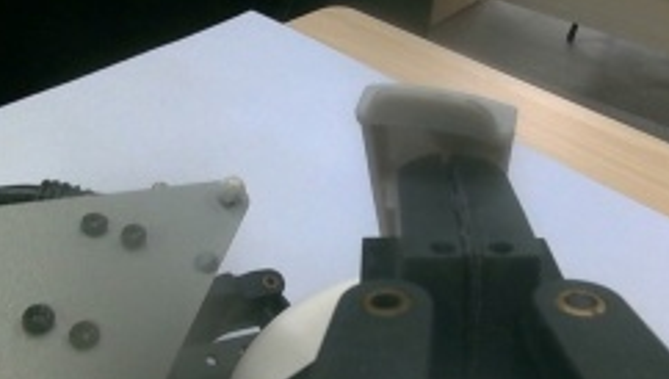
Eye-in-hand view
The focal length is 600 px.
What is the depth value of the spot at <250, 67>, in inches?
around 18.3 inches
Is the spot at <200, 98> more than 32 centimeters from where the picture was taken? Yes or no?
yes
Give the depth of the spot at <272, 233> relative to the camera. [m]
around 0.329 meters
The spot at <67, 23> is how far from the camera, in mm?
around 738 millimeters
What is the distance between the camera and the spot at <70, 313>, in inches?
around 4.0 inches
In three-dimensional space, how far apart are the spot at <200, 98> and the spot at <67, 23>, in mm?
around 397 millimeters
